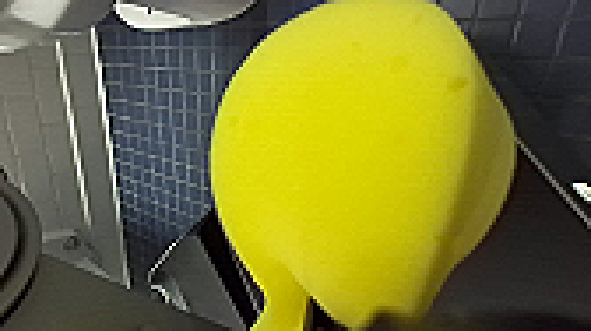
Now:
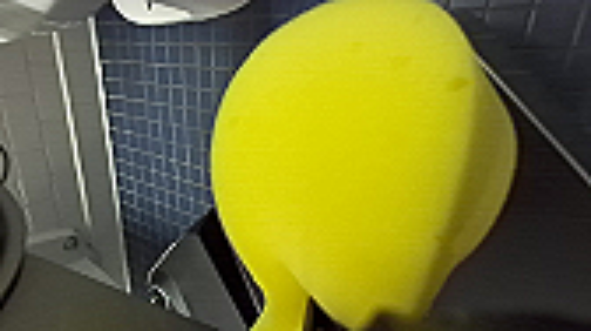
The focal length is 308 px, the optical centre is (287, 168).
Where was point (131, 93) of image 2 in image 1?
[131, 96]
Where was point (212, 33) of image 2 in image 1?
[212, 38]
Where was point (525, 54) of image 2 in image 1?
[512, 63]
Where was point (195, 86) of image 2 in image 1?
[195, 89]
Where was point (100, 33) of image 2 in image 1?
[100, 37]
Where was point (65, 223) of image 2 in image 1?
[65, 223]
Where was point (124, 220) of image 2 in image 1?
[124, 220]
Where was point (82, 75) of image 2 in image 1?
[82, 79]
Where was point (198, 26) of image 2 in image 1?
[198, 31]
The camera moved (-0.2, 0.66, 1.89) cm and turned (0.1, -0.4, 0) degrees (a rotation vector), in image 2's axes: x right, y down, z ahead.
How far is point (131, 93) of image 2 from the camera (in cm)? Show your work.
In image 1: (131, 96)
Lens distortion: small
With the camera's turn undone = (131, 96) rotated by (-0.1, 0.4, 0) degrees = (134, 97)
Shift in y = 97 − 93 = 4 px, too small to triangulate
Estimated depth ≈ 90.2 cm
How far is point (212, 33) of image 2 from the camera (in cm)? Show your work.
In image 1: (212, 38)
Lens distortion: small
With the camera's turn undone = (212, 38) rotated by (-0.1, 0.4, 0) degrees = (214, 39)
Shift in y = 39 − 33 = 6 px, too small to triangulate
Estimated depth ≈ 69.6 cm
